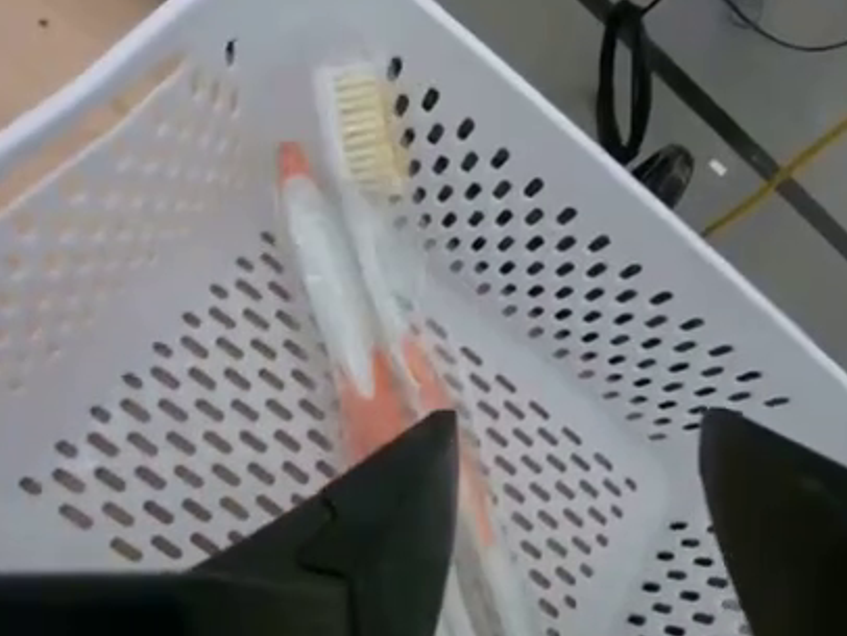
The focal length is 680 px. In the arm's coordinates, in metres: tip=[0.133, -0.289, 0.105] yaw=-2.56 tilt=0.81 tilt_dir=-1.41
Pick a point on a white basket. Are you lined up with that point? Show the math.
White basket: pixel (88, 390)
Going straight down, the gripper lands at: (411, 494)
Offset right in the image ≈ -0.087 m
Offset up in the image ≈ 0.021 m
Image right, in the arm's axes = (cos(yaw), sin(yaw)) = (cos(-2.56), sin(-2.56)) = (-0.836, -0.549)
Image up, in the arm's axes = (-sin(yaw), cos(yaw)) = (0.549, -0.836)
Move = offset right × image right + offset up × image up = -0.087 × (-0.836, -0.549) + 0.021 × (0.549, -0.836) = (0.084, 0.030) m
Goal = tip + move = (0.133, -0.289) + (0.084, 0.030) = (0.217, -0.259) m
Distance to move = √(0.084² + 0.030²) = 0.089 m
Lined up (within 0.02 m)? 0.089 ≥ 0.02, so no
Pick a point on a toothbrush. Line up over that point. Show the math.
Toothbrush: pixel (353, 90)
Going straight down, the gripper lands at: (411, 494)
Offset right in the image ≈ -0.037 m
Offset up in the image ≈ 0.080 m
Image right, in the arm's axes = (cos(yaw), sin(yaw)) = (cos(-2.56), sin(-2.56)) = (-0.836, -0.549)
Image up, in the arm's axes = (-sin(yaw), cos(yaw)) = (0.549, -0.836)
Move = offset right × image right + offset up × image up = -0.037 × (-0.836, -0.549) + 0.080 × (0.549, -0.836) = (0.075, -0.047) m
Goal = tip + move = (0.133, -0.289) + (0.075, -0.047) = (0.208, -0.336) m
Distance to move = √(0.075² + (-0.047)²) = 0.089 m
Lined up before moving (within 0.02 m)? 0.089 ≥ 0.02, so no
